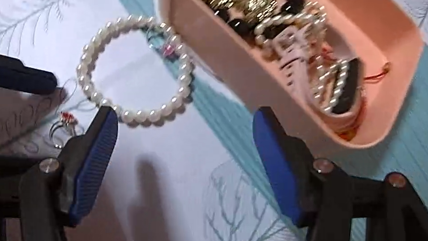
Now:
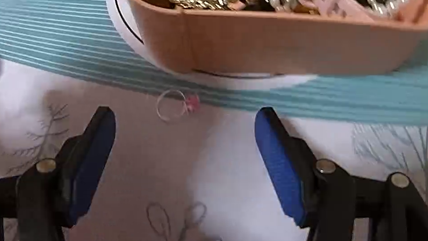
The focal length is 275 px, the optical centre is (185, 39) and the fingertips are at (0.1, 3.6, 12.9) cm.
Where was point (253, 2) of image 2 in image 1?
[251, 20]
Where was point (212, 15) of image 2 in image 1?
[193, 1]
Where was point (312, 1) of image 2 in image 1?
[283, 49]
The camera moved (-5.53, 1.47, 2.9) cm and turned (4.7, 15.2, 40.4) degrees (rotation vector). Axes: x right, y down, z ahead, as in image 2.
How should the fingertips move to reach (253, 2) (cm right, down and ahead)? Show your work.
Same point in image 1: (251, 20)
Lens distortion: small
With the camera's turn undone = (251, 20) rotated by (-4.7, -15.2, -40.4) degrees = (163, 28)
Disparity in x = 163 − 253 = -90 px
Pixels from centre = 163 − 185 = -22 px
Depth = (focal length × move right − pixels from centre × move ahead) / disparity = (275 × (-5.53) − (-22) × 2.9) / (-90) = (-1520.75 − (-63.8)) / (-90) = -1456.95 / (-90) = 16.2 cm
Right of the camera = (x − centre x) × depth / focal length = (253 − 185) × 16.2 / 275 = 4.0 cm
Down from the camera = (y − centre y) × depth / focal length = (2 − 39) × 16.2 / 275 = -2.2 cm
From the fingertips = (right, down, depth) − fingertips = (4.0, -2.2, 16.2) − (0.1, 3.6, 12.9) = (3.9, -5.8, 3.3) cm
Between the fingers? no
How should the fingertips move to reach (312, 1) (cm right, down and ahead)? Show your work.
Same point in image 1: (283, 49)
Lens distortion: large, but it mostly cancels out here
With the camera's turn undone = (283, 49) rotated by (-4.7, -15.2, -40.4) degrees = (203, 30)
Disparity in x = 203 − 312 = -109 px
Pixels from centre = 203 − 185 = 18 px
Depth = (focal length × move right − pixels from centre × move ahead) / disparity = (275 × (-5.53) − 18 × 2.9) / (-109) = (-1520.75 − 52.2) / (-109) = -1572.95 / (-109) = 14.4 cm
Right of the camera ≈ 7.3 cm
Down from the camera ≈ -2.2 cm
From the fingertips = (right, down, depth) − fingertips = (7.3, -2.2, 14.4) − (0.1, 3.6, 12.9) = (7.2, -5.8, 1.5) cm
Between the fingers? no
